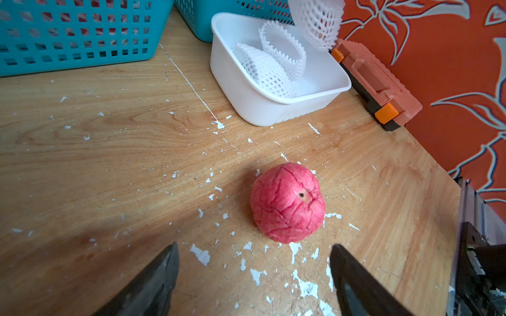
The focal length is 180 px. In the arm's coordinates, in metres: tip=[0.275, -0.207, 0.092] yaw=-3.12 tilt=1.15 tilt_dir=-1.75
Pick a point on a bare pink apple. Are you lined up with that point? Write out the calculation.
Bare pink apple: pixel (287, 202)
Where the gripper would land, going straight down: (219, 267)
Gap right in the picture ≈ 0.037 m
Gap up in the picture ≈ 0.039 m
Picture right, in the arm's axes = (cos(yaw), sin(yaw)) = (cos(-3.12), sin(-3.12)) = (-1.000, -0.022)
Picture up, in the arm's axes = (-sin(yaw), cos(yaw)) = (0.022, -1.000)
Move = gap right · picture right + gap up · picture up = 0.037 · (-1.000, -0.022) + 0.039 · (0.022, -1.000) = (-0.036, -0.040) m
Target = tip + move = (0.275, -0.207) + (-0.036, -0.040) = (0.239, -0.247) m
Length of the move = √((-0.036)² + (-0.040)²) = 0.054 m
Lined up (within 0.02 m)? 0.054 ≥ 0.02, so no
